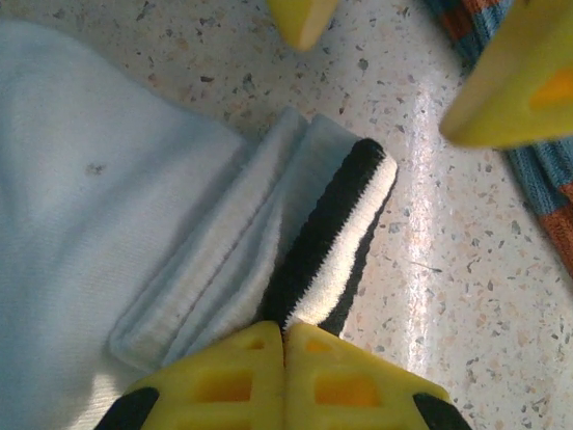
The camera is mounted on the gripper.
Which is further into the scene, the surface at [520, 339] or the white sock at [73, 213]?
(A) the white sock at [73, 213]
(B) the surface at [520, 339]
B

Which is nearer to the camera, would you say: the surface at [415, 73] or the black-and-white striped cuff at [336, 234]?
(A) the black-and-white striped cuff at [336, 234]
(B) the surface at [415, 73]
A

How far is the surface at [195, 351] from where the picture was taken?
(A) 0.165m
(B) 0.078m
B

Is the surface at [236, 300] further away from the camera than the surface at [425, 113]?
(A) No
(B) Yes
A

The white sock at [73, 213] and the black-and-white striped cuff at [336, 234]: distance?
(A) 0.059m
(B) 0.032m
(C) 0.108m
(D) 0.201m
A

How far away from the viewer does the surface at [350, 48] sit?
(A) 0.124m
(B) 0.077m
A

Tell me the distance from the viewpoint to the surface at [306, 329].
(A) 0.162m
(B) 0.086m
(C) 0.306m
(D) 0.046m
B

